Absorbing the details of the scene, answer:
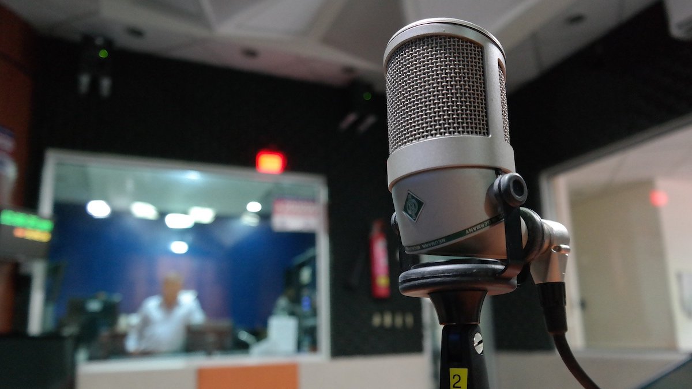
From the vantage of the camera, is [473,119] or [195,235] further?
[195,235]

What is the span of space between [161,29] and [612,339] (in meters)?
3.85

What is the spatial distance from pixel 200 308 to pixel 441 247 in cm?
501

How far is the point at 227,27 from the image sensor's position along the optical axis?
3299 millimetres

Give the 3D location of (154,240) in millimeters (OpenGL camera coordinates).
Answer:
(-2175, -517, -5965)

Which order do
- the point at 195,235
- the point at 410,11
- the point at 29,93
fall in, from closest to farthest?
the point at 410,11
the point at 29,93
the point at 195,235

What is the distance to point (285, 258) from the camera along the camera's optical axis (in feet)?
16.6

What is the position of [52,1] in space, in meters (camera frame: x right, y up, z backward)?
(-1.71, 1.13, -3.07)

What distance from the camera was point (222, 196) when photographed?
4.65m

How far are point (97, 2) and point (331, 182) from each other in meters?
2.02

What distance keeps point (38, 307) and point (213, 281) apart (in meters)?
2.85

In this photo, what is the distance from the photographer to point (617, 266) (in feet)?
13.5

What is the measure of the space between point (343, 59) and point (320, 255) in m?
1.48

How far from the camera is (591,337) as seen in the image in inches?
155

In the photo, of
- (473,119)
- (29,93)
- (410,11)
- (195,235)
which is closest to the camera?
(473,119)

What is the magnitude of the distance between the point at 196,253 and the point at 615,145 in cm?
447

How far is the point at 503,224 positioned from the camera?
20.2 inches

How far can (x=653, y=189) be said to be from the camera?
4.04 meters

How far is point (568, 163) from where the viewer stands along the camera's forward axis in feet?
12.9

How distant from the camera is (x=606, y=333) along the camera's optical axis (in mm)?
3971

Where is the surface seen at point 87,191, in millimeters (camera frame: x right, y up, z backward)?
(-2041, 27, -4148)

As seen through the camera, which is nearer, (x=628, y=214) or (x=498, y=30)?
(x=498, y=30)

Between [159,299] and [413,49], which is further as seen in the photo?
[159,299]
